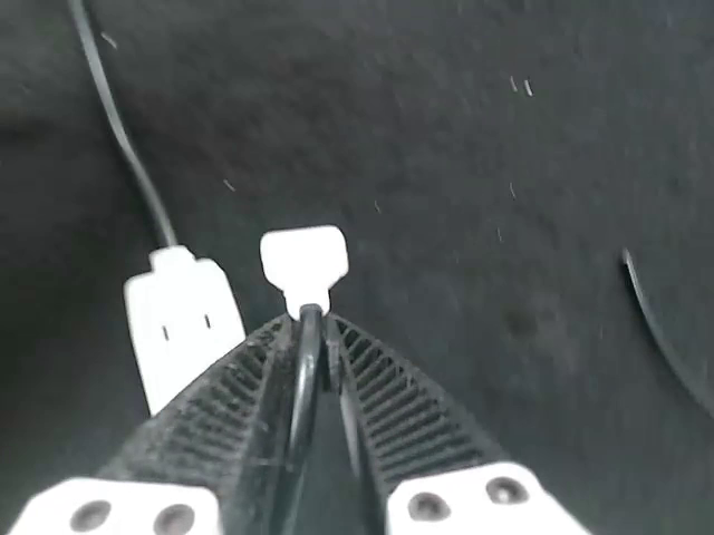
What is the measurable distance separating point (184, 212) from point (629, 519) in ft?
0.634

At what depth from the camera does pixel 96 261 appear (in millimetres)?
163

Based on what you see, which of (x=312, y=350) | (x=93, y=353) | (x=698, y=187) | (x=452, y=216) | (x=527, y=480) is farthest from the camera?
(x=698, y=187)

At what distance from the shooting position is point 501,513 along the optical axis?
0.237 feet

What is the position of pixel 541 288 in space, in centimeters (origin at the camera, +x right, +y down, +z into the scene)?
(7.3, 1.0, 19.4)

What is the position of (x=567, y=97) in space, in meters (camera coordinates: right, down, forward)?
(0.090, -0.068, 0.211)

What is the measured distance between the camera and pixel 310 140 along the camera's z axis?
7.28 inches

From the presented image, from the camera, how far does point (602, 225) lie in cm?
20.4

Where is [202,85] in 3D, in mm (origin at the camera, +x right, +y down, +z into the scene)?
(-52, -62, 180)

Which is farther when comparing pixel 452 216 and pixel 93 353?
pixel 452 216

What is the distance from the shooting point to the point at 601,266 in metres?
0.201

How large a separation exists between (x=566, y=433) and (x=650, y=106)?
0.143m

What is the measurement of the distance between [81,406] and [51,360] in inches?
0.66

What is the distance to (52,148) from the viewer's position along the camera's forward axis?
0.166 meters

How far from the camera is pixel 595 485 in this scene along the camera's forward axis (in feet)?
0.603

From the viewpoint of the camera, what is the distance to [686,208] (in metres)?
0.214

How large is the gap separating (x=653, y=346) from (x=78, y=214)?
214mm

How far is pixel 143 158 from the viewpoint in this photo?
0.563 feet

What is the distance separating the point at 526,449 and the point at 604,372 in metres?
0.043

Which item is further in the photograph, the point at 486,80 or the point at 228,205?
the point at 486,80

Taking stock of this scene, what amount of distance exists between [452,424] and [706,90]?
0.734 ft

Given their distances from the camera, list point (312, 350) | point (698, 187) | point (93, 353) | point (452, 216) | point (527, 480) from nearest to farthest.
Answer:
point (527, 480), point (312, 350), point (93, 353), point (452, 216), point (698, 187)

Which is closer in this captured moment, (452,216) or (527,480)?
(527,480)
